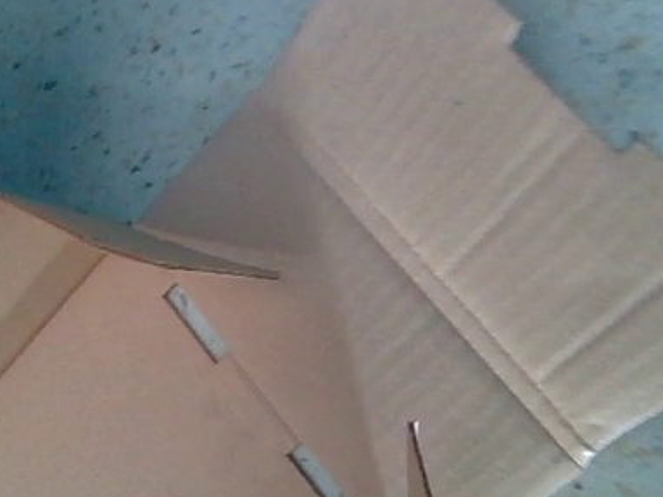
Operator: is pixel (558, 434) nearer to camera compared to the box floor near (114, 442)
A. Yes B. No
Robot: A. Yes
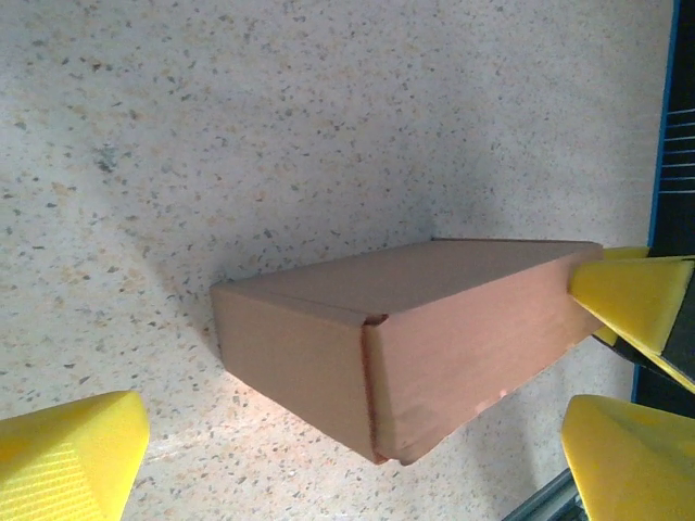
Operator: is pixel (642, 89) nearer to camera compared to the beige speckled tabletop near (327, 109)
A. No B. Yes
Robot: A. No
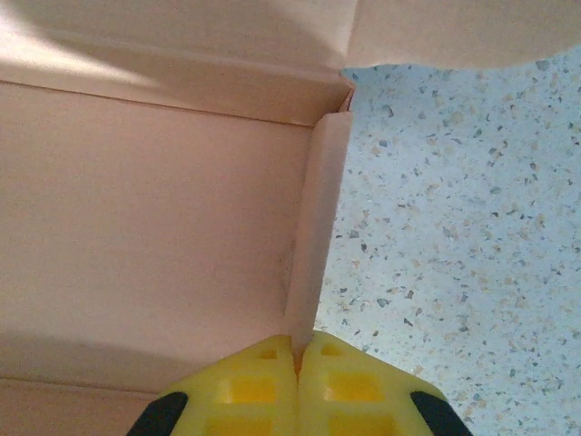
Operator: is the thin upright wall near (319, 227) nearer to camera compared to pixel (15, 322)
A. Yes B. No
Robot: A. Yes
